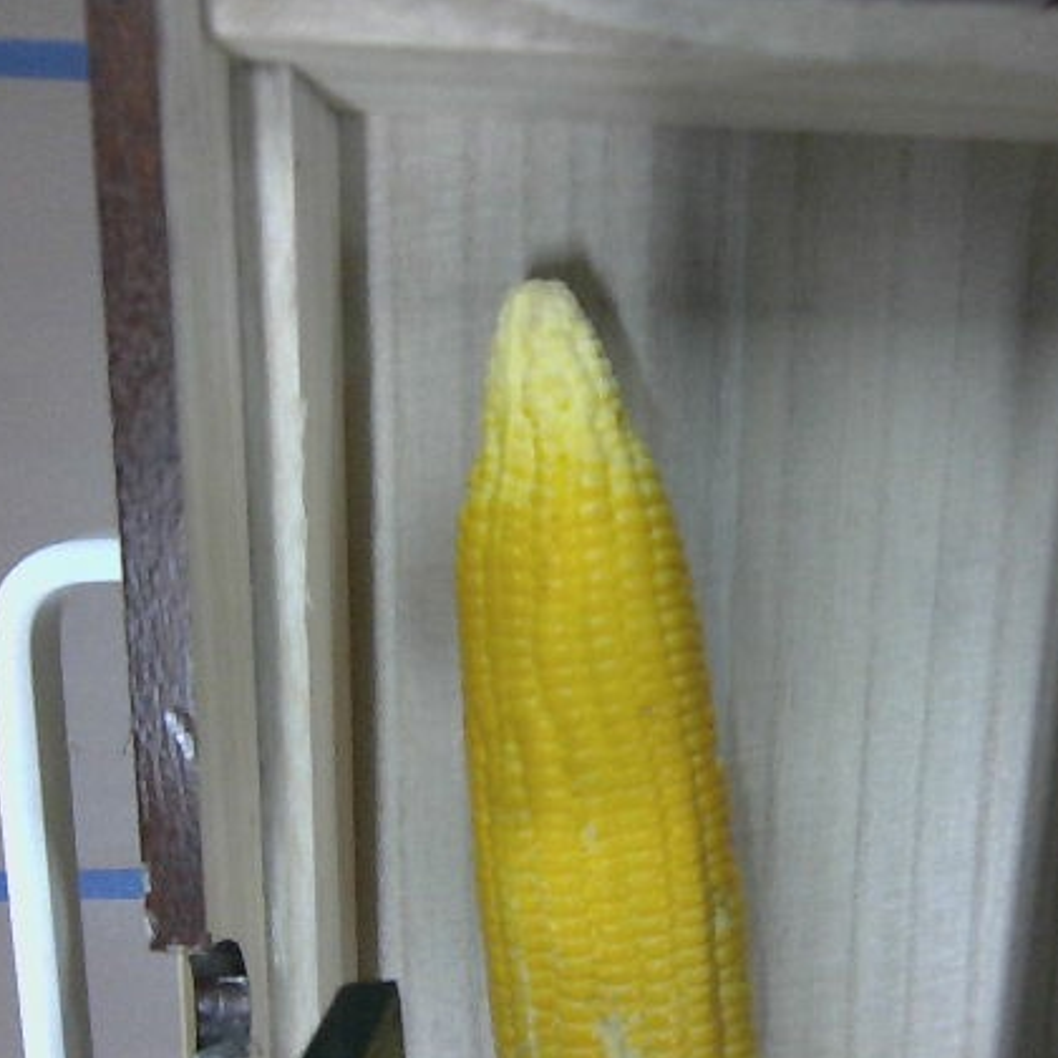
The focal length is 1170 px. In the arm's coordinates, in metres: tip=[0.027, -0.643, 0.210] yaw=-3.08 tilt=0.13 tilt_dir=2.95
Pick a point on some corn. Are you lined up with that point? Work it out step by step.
Corn: at (610, 882)
Going straight down, the gripper lands at: (696, 868)
Offset right in the picture: about -0.016 m
Offset up in the picture: about 0.000 m
Picture right, in the arm's axes = (cos(yaw), sin(yaw)) = (cos(-3.08), sin(-3.08)) = (-0.998, -0.062)
Picture up, in the arm's axes = (-sin(yaw), cos(yaw)) = (0.062, -0.998)
Move = offset right * picture right + offset up * picture up = -0.016 * (-0.998, -0.062) + 0.000 * (0.062, -0.998) = (0.016, 0.001) m
Target = tip + move = (0.027, -0.643) + (0.016, 0.001) = (0.043, -0.642) m
Length of the move = sqrt(0.016^2 + 0.001^2) = 0.016 m
Lined up (within 0.02 m)? 0.016 < 0.02, so yes
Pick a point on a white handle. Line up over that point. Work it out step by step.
White handle: at (23, 628)
Going straight down, the gripper lands at: (696, 868)
Offset right in the picture: about -0.111 m
Offset up in the picture: about 0.047 m
Picture right, in the arm's axes = (cos(yaw), sin(yaw)) = (cos(-3.08), sin(-3.08)) = (-0.998, -0.062)
Picture up, in the arm's axes = (-sin(yaw), cos(yaw)) = (0.062, -0.998)
Move = offset right * picture right + offset up * picture up = -0.111 * (-0.998, -0.062) + 0.047 * (0.062, -0.998) = (0.114, -0.040) m
Target = tip + move = (0.027, -0.643) + (0.114, -0.040) = (0.141, -0.683) m
Length of the move = sqrt(0.114^2 + (-0.040)^2) = 0.121 m
Already lined up (within 0.02 m)? 0.121 >= 0.02, so no
